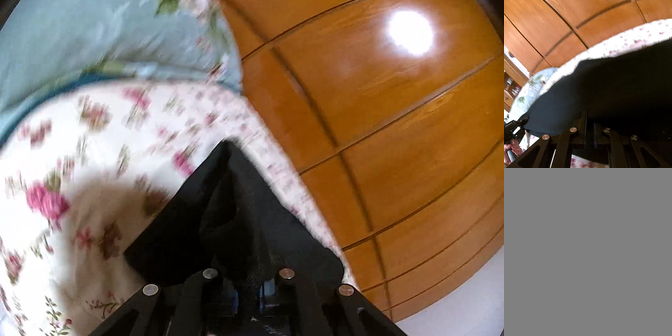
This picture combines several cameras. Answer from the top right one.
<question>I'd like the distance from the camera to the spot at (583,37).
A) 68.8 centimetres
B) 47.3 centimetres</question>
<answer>B</answer>
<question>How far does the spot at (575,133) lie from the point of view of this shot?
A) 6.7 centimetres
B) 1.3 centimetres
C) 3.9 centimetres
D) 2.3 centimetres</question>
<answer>A</answer>
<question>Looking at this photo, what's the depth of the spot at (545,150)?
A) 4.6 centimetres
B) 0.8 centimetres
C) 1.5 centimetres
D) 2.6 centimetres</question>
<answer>A</answer>
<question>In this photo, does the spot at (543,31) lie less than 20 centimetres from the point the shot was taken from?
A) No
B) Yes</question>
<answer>A</answer>
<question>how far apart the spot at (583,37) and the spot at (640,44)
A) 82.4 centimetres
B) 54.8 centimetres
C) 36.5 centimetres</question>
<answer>C</answer>
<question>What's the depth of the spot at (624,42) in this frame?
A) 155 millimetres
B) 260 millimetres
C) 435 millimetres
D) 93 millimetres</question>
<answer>B</answer>
